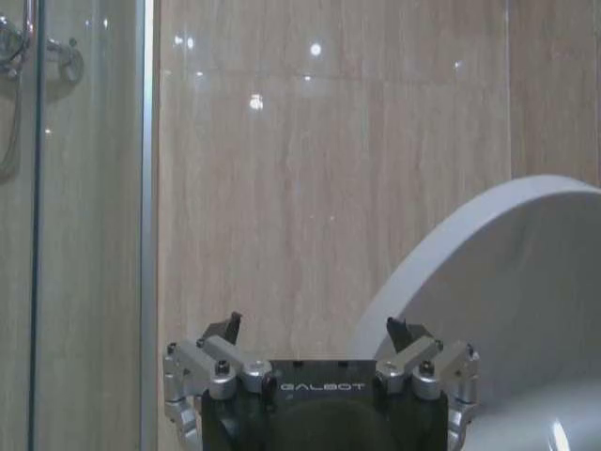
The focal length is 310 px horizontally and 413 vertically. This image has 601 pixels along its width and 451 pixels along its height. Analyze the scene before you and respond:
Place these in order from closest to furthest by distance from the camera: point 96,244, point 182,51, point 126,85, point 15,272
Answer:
1. point 15,272
2. point 96,244
3. point 126,85
4. point 182,51

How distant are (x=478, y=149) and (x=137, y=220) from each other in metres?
0.999

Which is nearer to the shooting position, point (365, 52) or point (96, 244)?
point (96, 244)

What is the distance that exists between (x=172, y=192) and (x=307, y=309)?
1.474 feet

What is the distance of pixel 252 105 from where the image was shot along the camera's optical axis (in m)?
0.866

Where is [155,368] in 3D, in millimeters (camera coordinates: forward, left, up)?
(802, 394, -276)

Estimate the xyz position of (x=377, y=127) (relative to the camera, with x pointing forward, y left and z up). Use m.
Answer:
(0.904, -0.219, 0.228)

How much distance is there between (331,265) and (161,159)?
52.7cm

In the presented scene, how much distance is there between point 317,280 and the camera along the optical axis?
2.868 ft

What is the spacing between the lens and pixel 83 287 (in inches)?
22.26

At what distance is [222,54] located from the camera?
86.7cm

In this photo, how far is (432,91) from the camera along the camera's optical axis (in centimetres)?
92.7

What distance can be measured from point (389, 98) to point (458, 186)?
29.5cm

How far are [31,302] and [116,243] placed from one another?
0.898 ft

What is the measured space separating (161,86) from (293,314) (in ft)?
1.977

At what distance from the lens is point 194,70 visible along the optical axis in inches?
33.76

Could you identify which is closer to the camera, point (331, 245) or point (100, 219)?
point (100, 219)

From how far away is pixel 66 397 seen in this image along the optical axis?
1.702 feet

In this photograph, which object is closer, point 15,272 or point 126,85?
point 15,272

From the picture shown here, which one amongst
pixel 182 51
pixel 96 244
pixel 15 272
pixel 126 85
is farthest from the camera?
pixel 182 51

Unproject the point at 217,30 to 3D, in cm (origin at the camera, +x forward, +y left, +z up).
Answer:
(87.0, 25.0, 42.9)

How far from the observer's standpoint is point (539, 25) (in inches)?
33.73

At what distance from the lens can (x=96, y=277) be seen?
618 mm
